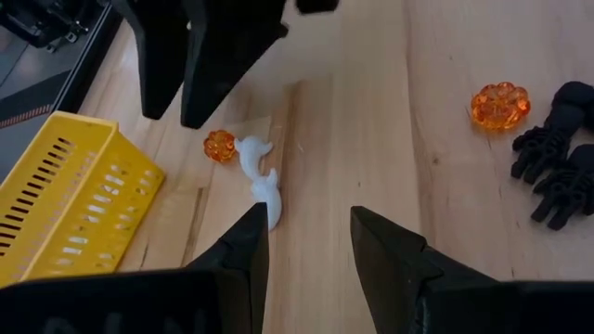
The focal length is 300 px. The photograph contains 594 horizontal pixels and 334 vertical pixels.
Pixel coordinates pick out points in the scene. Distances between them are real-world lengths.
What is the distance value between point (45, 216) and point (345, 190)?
254 mm

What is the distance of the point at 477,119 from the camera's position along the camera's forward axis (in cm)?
14.3

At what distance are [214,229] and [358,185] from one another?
95 mm

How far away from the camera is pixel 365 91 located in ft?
0.608

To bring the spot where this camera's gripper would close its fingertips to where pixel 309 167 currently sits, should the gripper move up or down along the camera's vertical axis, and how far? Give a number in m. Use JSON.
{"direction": "up", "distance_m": 0.020}

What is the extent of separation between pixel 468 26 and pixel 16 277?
0.370 meters

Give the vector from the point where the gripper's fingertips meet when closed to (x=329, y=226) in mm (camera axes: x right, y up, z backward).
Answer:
(6, -11, -48)

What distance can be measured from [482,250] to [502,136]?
0.054m

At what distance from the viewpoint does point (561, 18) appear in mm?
150

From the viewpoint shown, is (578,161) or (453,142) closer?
(578,161)

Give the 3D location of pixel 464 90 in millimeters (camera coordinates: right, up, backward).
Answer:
(87, 42, -157)

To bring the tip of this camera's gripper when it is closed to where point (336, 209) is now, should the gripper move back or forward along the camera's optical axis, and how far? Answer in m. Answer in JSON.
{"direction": "forward", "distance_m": 0.051}

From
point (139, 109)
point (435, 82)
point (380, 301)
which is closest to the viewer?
point (380, 301)

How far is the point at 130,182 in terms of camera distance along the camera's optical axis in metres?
0.208

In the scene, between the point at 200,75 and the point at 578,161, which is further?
the point at 200,75

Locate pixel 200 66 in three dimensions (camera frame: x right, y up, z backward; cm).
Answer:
(-5.2, 5.5, -15.8)

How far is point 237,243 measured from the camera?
0.238ft

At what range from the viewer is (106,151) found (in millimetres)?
187

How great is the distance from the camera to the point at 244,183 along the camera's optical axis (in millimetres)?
197

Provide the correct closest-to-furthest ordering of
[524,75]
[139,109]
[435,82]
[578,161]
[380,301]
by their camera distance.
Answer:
[380,301], [578,161], [524,75], [435,82], [139,109]

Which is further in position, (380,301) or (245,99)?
(245,99)

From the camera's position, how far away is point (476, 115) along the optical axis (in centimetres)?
14.3

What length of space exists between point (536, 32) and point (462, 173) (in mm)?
86

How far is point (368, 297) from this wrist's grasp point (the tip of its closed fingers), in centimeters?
2.9

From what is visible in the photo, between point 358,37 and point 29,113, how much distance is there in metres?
3.716

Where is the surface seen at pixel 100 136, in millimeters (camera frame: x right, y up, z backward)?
(-148, 25, -223)

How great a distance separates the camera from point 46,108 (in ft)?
8.839
